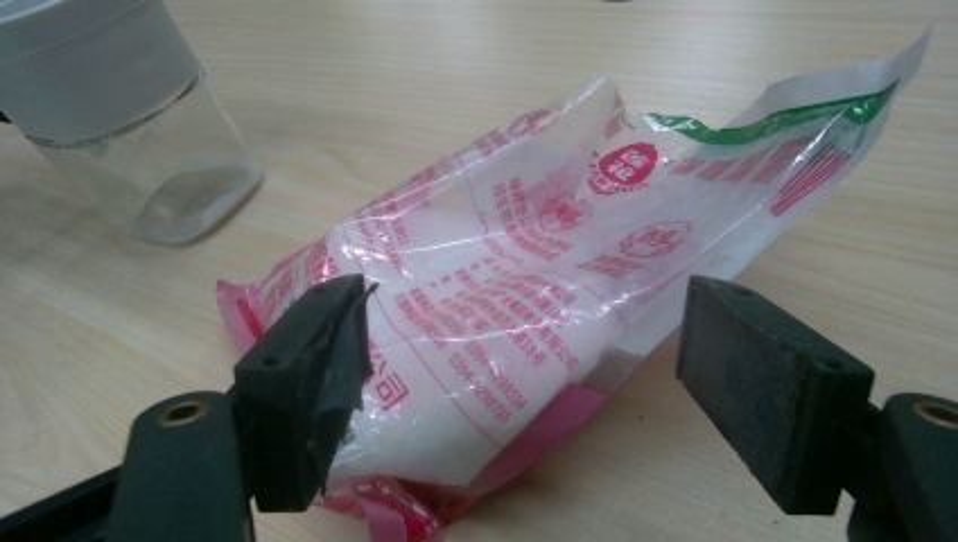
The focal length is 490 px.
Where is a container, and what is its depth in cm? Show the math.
Position in the image: (123, 111)
Opposite edges: (43, 155), (198, 62)
Size in pixels = sqrt((198 - 43)**2 + (155 - 62)**2) = 181 px
True size ~ 8.2 cm
Depth = focal length * true size / size in pixels = 490 * 8.2 / 181 = 22.2 cm
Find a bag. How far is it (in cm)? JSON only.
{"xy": [543, 247], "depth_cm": 15.4}
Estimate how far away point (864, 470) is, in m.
0.064
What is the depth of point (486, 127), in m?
0.288
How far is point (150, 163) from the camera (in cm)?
23.9
